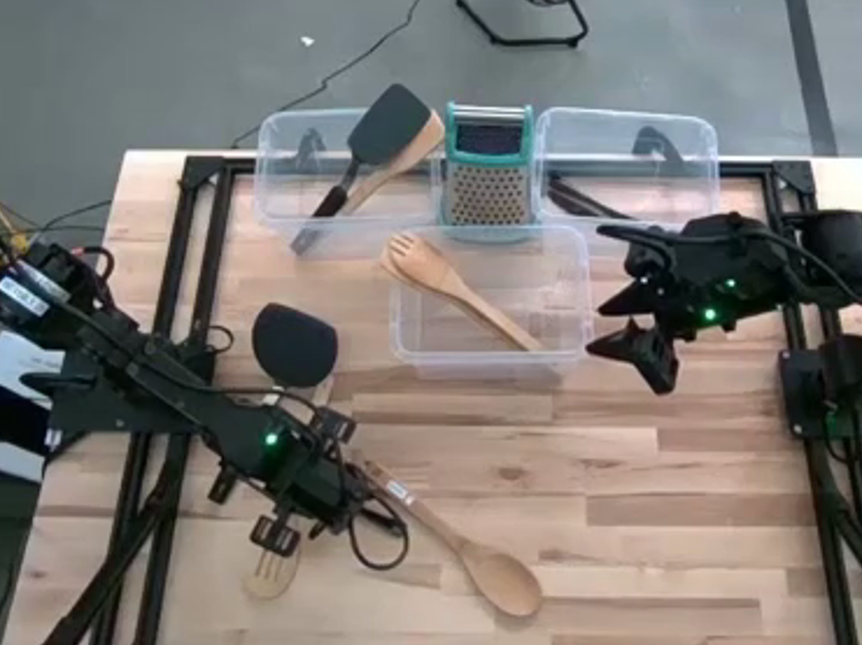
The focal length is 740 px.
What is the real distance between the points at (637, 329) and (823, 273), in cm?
16.4
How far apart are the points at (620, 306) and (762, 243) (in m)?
0.22
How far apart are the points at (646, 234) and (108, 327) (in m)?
0.49
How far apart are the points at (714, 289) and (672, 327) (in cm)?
5.8
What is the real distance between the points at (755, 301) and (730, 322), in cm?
4.0
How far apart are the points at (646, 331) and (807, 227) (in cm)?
16.8
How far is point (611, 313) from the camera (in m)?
0.80
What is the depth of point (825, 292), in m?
0.61
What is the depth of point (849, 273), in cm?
60.1
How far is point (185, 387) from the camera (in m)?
0.70
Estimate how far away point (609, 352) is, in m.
0.75
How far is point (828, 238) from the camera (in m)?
0.62
